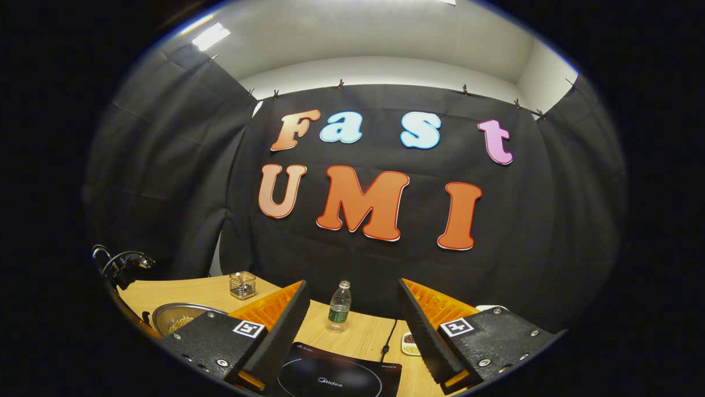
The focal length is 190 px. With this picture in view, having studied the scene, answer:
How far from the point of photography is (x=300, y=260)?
0.76m

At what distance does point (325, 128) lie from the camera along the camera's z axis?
0.84 metres

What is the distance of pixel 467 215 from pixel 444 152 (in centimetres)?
28.3

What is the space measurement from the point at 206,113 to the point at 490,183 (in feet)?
4.77

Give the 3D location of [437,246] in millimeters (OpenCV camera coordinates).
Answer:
(302, 185, 600)

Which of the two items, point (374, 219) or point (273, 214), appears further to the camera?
point (273, 214)

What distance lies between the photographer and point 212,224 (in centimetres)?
81.1

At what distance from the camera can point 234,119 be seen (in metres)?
0.92

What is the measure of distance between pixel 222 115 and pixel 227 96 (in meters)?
0.17

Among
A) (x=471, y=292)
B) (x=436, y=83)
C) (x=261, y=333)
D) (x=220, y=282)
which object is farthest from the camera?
(x=436, y=83)

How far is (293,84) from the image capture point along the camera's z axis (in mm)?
1213

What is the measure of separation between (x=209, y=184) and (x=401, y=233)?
998 millimetres

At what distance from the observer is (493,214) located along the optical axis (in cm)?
55.7

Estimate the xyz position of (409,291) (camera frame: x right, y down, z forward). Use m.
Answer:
(0.039, 0.070, 0.108)

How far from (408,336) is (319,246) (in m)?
0.53

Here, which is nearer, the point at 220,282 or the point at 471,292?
the point at 471,292

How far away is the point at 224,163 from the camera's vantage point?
889 mm

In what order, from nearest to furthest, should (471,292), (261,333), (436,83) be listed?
(261,333)
(471,292)
(436,83)

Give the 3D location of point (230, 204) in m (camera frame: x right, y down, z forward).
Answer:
(-0.698, 0.022, 0.918)

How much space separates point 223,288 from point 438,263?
878 mm

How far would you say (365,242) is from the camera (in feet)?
2.25

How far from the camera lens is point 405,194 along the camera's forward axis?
67.0 cm
